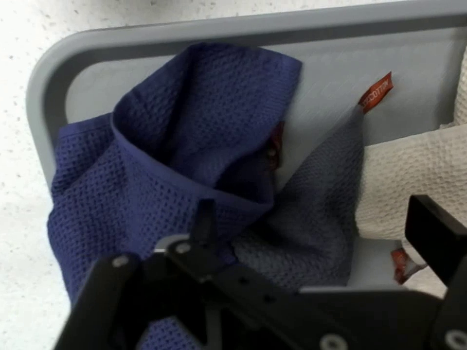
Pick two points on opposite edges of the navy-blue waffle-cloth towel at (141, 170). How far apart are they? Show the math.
True size ≈ 17.2 cm
Opposite edges: (53, 205), (284, 114)
Size in the image = sqrt((284 - 53)^2 + (205 - 114)^2) = 248 px
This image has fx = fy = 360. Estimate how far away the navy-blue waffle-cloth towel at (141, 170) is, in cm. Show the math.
Distance from the camera = focal length * true size / size in the image = 360 * 17.2 / 248 = 25.0 cm
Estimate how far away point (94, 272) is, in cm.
10.1
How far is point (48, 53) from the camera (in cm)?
23.0
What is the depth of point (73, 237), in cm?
23.4
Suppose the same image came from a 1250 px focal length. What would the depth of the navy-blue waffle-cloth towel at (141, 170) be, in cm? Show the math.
Distance from the camera = focal length * true size / size in the image = 1250 * 17.2 / 248 = 86.7 cm
